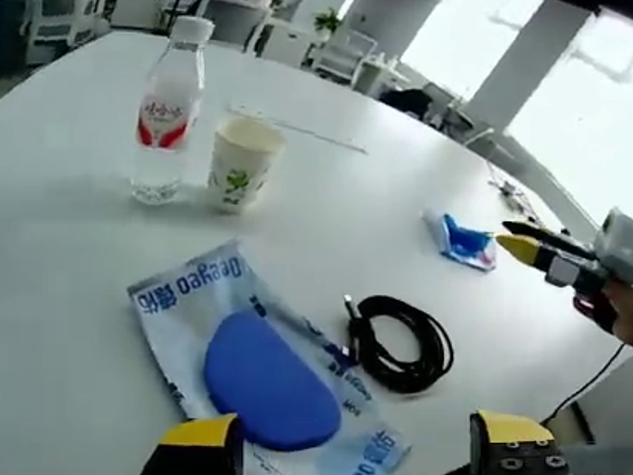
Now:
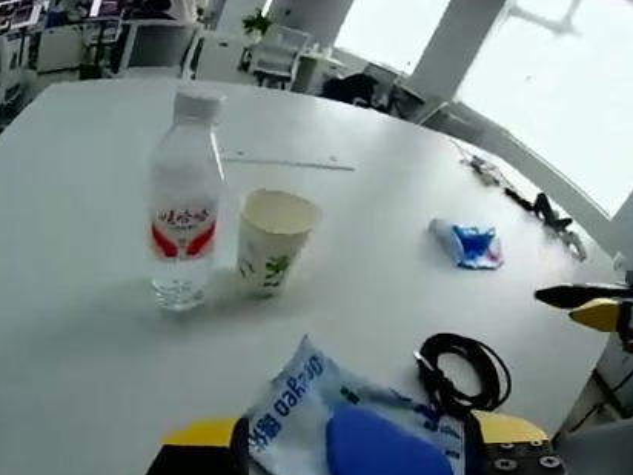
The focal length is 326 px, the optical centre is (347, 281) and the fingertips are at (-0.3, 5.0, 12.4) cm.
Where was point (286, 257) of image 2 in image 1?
[246, 174]
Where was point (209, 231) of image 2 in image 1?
[181, 129]
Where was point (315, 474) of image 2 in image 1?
[188, 358]
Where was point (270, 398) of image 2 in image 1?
[176, 273]
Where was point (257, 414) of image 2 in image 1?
[158, 281]
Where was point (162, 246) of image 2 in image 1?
[142, 135]
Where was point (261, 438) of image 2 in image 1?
[154, 304]
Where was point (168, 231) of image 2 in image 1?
[148, 121]
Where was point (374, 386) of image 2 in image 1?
[286, 307]
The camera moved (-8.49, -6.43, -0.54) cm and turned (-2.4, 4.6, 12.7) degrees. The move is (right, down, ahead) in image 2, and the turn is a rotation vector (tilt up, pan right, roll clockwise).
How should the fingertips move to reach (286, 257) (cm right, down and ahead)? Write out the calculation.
In image 1: (246, 174)
Lens distortion: too large to triangulate
Depth by eye ≈ 27.3 cm
Right of the camera = (x - centre x) · depth / focal length = (286 - 347) · 27.3 / 326 = -5.1 cm
Down from the camera = (y - centre y) · depth / focal length = (257 - 281) · 27.3 / 326 = -2.0 cm
Offset = (right, down, depth) - fingertips = (-5.1, -2.0, 27.3) - (-0.3, 5.0, 12.4) = (-4.8, -7.0, 14.9) cm
Between the fingers? no
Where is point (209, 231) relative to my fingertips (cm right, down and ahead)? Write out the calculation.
In image 1: (181, 129)
Lens distortion: too large to triangulate
Depth by eye ≈ 21.4 cm
Right of the camera ≈ -9.7 cm
Down from the camera ≈ -3.6 cm
Offset = (right, down, depth) - fingertips = (-9.7, -3.6, 21.4) - (-0.3, 5.0, 12.4) = (-9.4, -8.6, 9.0) cm
Between the fingers? no
